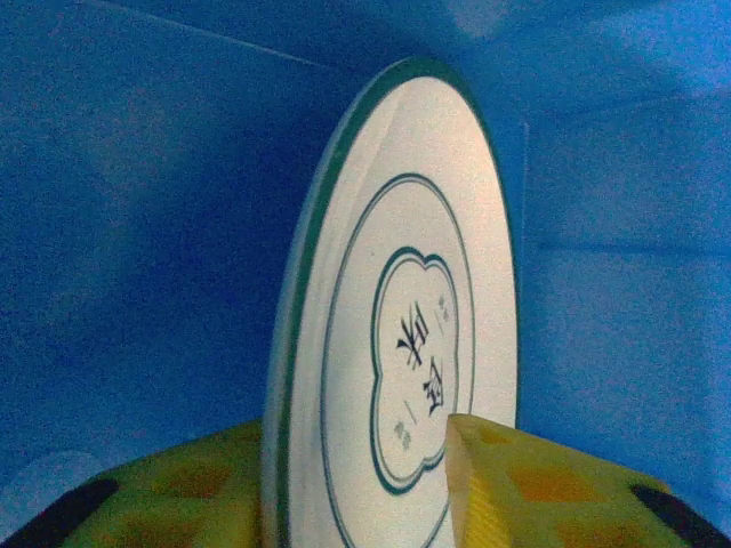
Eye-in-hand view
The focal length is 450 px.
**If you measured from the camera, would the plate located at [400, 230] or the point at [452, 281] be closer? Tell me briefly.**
Closer: the plate located at [400, 230]

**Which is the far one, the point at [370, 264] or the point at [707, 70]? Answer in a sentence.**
It's the point at [707, 70].

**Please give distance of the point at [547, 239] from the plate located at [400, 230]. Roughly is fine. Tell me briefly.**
Approximately 0.12 m.

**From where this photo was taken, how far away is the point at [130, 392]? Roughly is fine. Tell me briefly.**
0.11 m from the camera.

